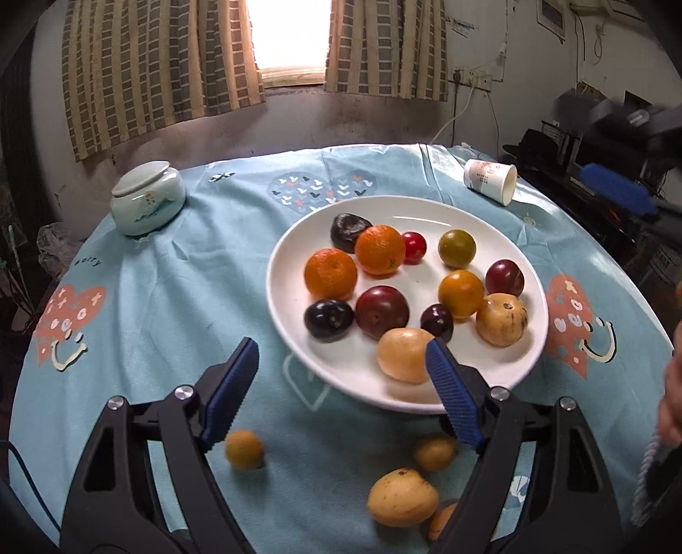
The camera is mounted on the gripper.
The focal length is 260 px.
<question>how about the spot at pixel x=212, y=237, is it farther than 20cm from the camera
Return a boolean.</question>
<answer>true</answer>
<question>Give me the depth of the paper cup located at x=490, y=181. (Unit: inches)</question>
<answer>14in</answer>
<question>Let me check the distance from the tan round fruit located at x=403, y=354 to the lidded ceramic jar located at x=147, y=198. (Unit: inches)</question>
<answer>15in</answer>
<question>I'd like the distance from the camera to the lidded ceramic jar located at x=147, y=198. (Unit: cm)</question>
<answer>29cm</answer>
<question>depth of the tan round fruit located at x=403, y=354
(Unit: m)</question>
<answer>0.15m</answer>
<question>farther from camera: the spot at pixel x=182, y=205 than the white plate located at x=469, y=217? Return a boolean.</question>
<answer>true</answer>
